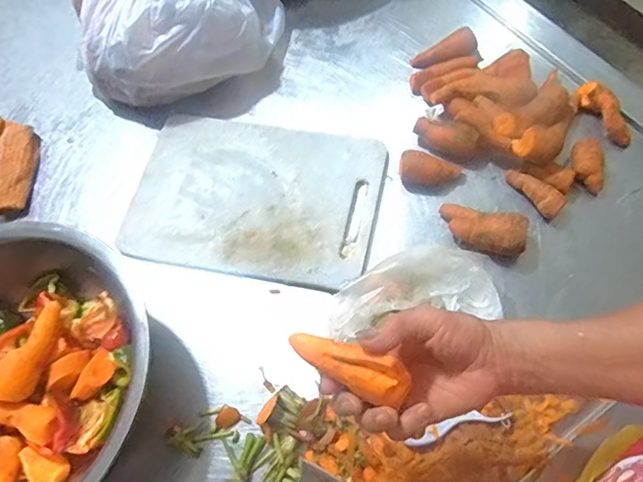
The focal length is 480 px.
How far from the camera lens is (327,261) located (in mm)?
631

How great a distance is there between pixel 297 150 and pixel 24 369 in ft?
1.42

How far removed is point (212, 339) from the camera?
61.8cm

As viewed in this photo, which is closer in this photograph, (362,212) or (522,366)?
(522,366)

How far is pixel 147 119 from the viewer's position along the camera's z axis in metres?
0.77

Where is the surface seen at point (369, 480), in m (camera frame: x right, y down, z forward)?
(0.052, 0.257, 0.515)

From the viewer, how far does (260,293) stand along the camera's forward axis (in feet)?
2.07

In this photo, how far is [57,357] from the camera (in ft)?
1.88

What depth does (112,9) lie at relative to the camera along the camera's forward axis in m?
0.68

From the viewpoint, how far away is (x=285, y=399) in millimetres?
552

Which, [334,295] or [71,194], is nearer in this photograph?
[334,295]

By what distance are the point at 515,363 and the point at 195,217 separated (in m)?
0.46

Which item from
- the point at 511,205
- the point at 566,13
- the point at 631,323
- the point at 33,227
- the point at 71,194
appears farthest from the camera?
the point at 566,13

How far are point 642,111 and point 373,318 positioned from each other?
48.7 centimetres

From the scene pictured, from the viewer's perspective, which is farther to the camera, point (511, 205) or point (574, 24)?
point (574, 24)

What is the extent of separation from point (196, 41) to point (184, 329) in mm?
398

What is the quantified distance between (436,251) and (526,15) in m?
0.46

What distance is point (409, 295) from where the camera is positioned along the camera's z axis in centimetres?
58.4

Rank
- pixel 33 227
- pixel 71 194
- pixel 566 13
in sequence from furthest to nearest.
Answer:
pixel 566 13 > pixel 71 194 > pixel 33 227

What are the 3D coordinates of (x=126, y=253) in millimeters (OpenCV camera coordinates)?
(-265, 17, 666)

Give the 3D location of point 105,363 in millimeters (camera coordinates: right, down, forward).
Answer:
(-255, 145, 578)

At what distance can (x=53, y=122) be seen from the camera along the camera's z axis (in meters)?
0.78

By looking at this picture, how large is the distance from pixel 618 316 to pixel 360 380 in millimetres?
213
